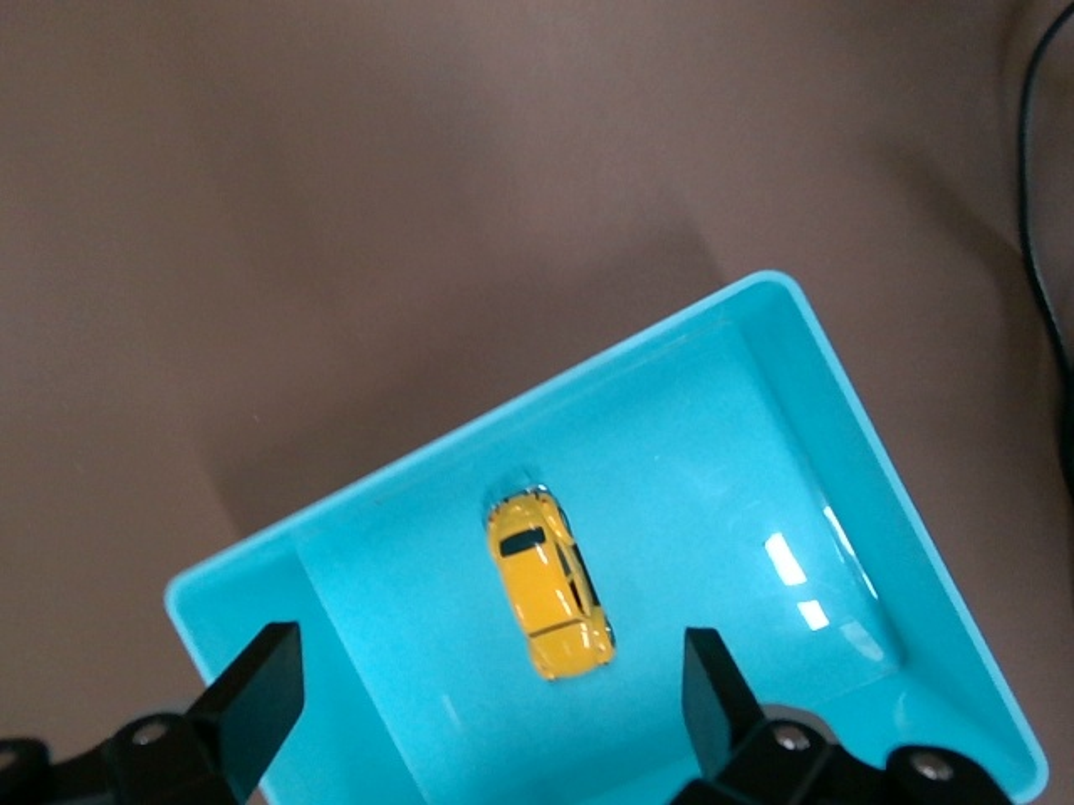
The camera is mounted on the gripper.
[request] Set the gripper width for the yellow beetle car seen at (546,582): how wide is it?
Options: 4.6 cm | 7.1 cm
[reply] 4.6 cm
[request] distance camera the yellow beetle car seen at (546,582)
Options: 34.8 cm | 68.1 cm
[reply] 34.8 cm
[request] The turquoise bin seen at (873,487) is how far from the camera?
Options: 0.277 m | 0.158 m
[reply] 0.277 m
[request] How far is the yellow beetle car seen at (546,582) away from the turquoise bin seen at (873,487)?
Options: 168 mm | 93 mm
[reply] 168 mm
